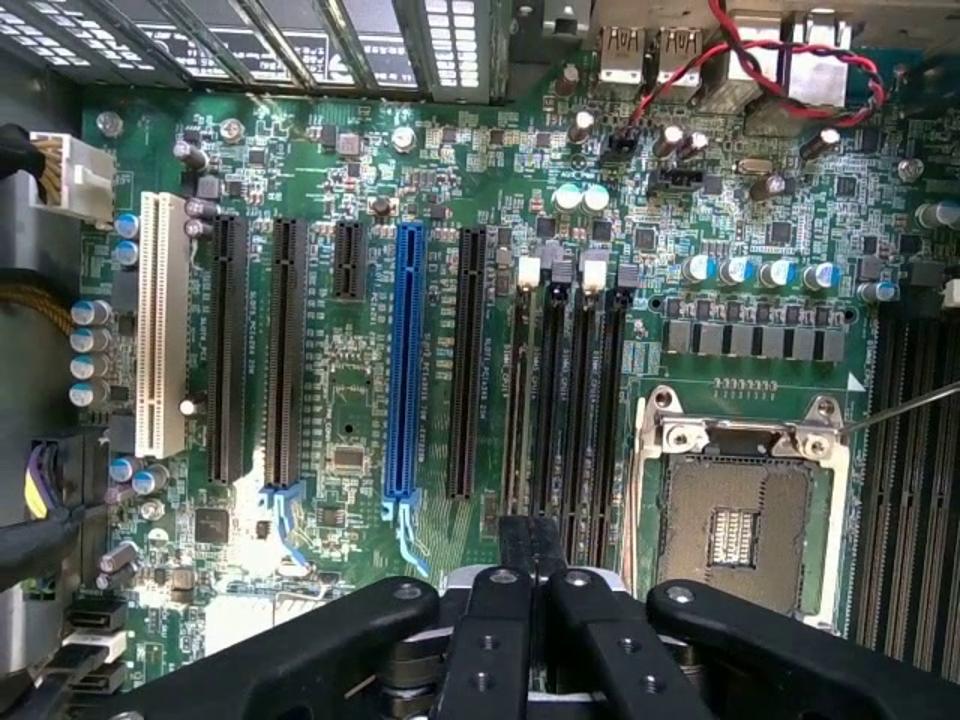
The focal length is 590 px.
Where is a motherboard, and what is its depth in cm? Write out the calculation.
Pixel: (447, 318)
Edge pixels: (89, 388), (874, 331)
Size in the image = sqrt((874 - 89)^2 + (388 - 331)^2) = 787 px
True size: about 26.6 cm
Distance from the camera = focal length * true size / size in the image = 590 * 26.6 / 787 = 19.9 cm
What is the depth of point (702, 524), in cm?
20.3
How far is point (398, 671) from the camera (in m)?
0.096
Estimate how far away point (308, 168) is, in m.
0.197
